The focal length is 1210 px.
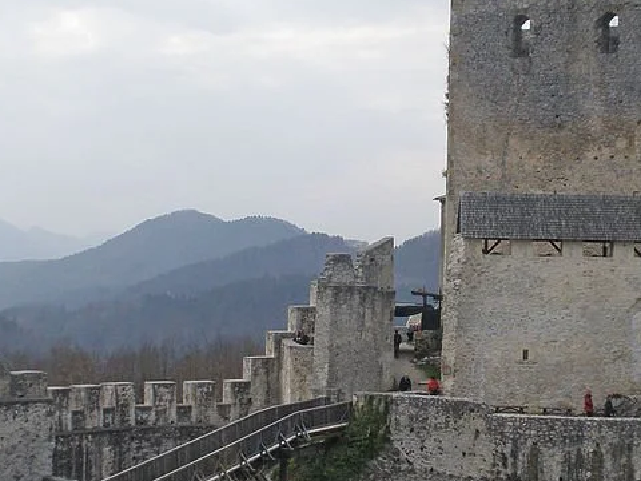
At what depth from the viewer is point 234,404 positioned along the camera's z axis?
32772 millimetres

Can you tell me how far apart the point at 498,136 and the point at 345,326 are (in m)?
7.45

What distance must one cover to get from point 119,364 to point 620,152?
43.9 metres

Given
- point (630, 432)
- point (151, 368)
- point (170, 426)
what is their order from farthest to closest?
point (151, 368) > point (170, 426) > point (630, 432)

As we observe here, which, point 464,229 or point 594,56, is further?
point 594,56

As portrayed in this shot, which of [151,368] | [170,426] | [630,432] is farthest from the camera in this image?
[151,368]

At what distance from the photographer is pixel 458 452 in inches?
1031

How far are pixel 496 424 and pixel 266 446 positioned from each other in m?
5.10

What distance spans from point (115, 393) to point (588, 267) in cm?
1171

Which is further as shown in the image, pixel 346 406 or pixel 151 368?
pixel 151 368

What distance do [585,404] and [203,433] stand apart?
9.68 m

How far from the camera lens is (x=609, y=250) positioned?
90.8ft

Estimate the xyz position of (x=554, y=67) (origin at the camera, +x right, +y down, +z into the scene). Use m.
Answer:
(6.54, -4.82, 33.85)

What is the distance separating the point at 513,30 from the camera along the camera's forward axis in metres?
34.3

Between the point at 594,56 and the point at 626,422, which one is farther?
the point at 594,56

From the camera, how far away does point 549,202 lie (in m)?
28.7

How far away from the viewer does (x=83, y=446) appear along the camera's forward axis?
29015 mm

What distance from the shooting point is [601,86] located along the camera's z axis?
3337 cm

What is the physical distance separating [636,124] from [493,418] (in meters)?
11.2

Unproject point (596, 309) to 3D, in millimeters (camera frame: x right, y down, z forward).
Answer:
(6333, 1574, 27544)

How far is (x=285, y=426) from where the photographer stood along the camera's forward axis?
27117mm

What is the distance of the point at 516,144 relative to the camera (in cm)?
3416

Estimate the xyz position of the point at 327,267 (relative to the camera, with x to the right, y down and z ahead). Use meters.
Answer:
(0.20, 0.72, 31.88)
